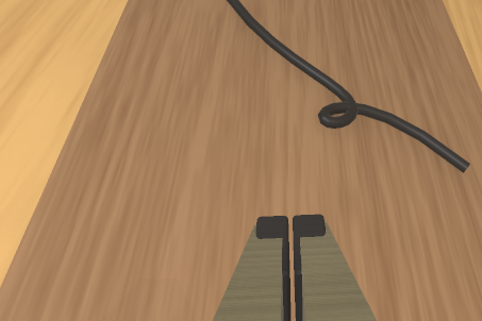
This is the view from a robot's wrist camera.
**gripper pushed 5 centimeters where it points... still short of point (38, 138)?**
yes

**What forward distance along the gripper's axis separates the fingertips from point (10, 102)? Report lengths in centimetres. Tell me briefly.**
12.8 centimeters in the pointing direction.

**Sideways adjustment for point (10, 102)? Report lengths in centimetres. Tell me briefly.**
Estimate: 12.3 centimeters to the left.

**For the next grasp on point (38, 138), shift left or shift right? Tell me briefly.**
Left, as far as I can tell.

